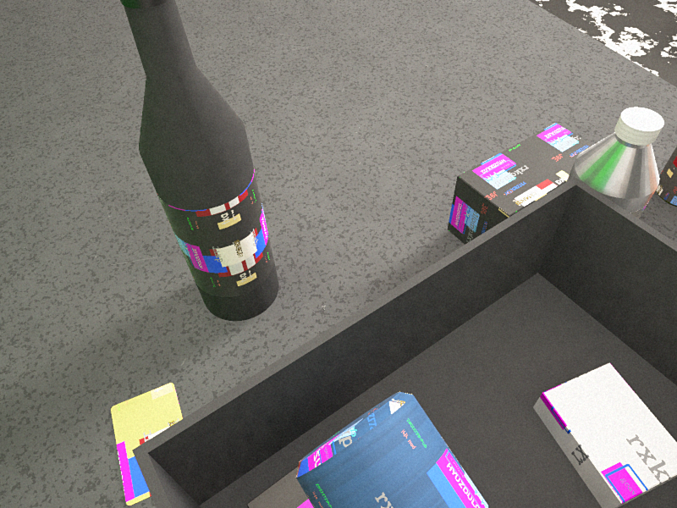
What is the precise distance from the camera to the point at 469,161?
61.5 centimetres

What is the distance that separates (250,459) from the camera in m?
0.377

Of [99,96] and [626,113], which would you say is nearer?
[626,113]

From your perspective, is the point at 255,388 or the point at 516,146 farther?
the point at 516,146

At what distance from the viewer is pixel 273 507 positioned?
34.8 centimetres

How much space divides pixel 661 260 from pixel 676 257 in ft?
0.040

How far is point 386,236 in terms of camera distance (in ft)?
1.780

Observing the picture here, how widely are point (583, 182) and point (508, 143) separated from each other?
23.2 centimetres

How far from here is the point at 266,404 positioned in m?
0.335

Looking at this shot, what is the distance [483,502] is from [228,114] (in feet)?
0.954

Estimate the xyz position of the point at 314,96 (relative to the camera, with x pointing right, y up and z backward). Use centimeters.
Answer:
(-3.4, 22.3, -71.6)

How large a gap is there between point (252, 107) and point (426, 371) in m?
0.449

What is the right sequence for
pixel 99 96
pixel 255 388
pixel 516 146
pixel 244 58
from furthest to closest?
pixel 244 58 → pixel 99 96 → pixel 516 146 → pixel 255 388

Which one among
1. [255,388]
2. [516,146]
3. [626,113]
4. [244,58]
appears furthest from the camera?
[244,58]

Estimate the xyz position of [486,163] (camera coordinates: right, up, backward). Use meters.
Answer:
(0.144, 0.088, -0.495)

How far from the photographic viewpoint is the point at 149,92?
1.051 ft

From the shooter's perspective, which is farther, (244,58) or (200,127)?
(244,58)

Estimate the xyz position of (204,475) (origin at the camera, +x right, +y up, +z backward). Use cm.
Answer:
(-9.2, -15.2, -34.8)

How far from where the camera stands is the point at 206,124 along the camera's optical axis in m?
0.331

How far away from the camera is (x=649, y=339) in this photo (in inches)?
16.61

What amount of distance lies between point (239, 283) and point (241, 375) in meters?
0.082

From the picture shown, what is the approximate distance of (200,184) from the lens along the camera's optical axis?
0.348 m

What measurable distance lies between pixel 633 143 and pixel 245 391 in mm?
335
